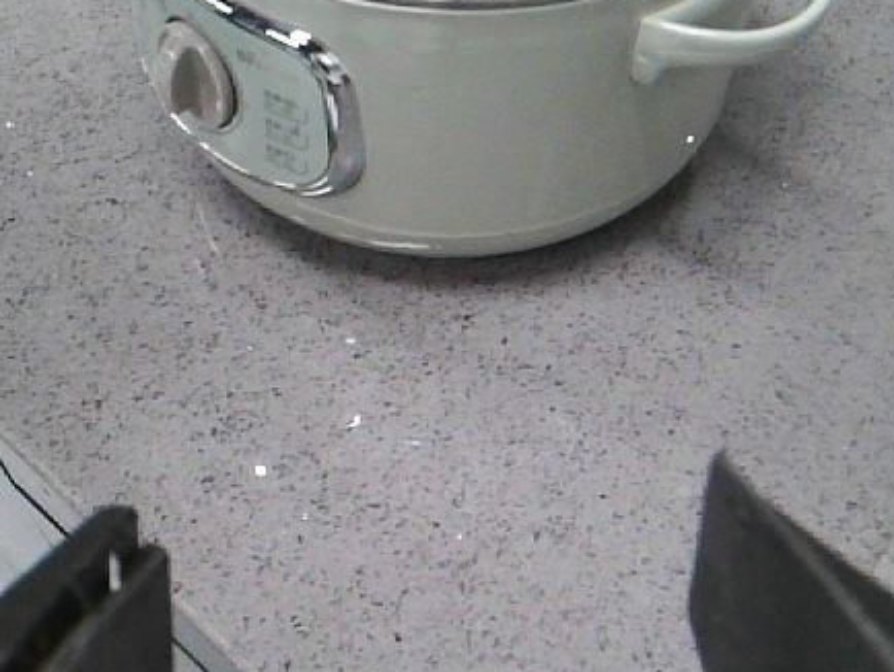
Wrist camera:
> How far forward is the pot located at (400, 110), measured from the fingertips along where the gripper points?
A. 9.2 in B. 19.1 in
A
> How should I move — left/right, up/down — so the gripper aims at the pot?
Left: 0.2 in / up: 0.4 in.
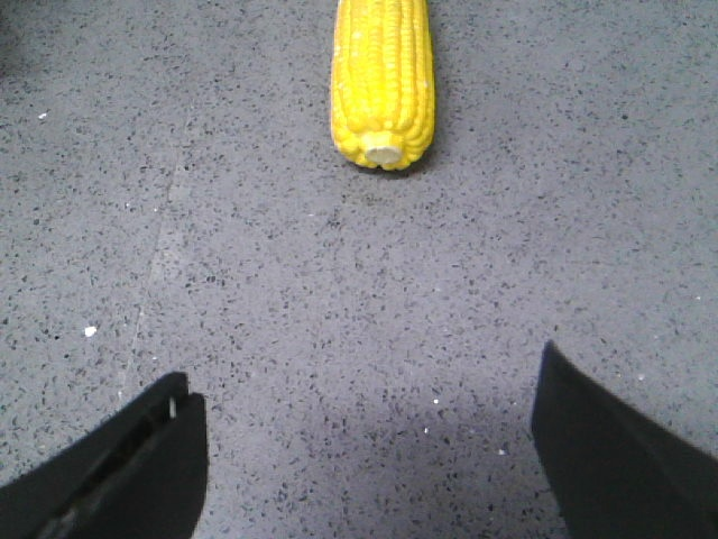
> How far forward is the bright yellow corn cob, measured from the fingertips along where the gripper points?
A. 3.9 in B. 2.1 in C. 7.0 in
C
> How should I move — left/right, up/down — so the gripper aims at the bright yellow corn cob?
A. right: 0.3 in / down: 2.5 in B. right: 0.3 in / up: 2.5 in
B
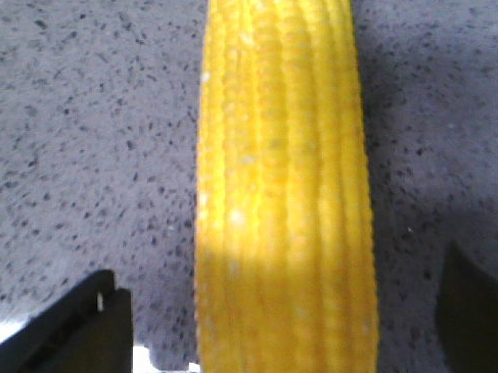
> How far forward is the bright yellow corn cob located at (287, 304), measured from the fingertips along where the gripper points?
0.3 in.
